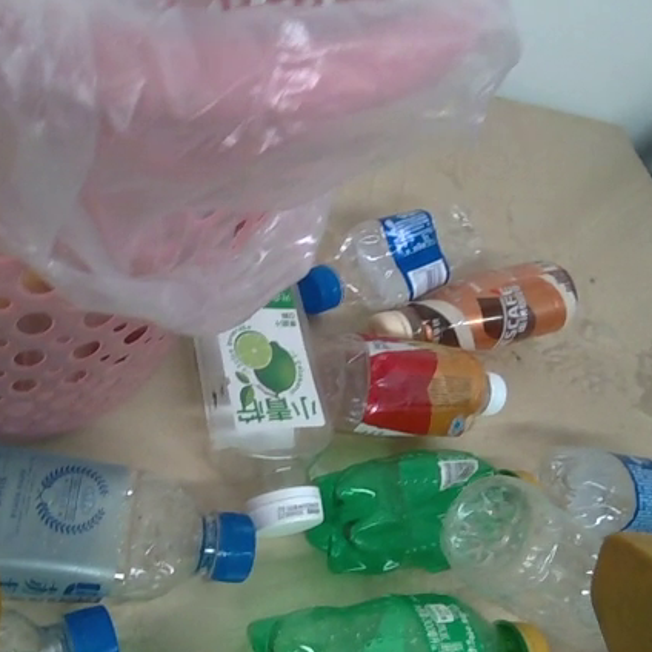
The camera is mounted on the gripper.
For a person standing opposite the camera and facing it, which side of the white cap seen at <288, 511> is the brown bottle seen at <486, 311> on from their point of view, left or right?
Left
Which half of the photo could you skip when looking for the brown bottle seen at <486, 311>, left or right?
Left
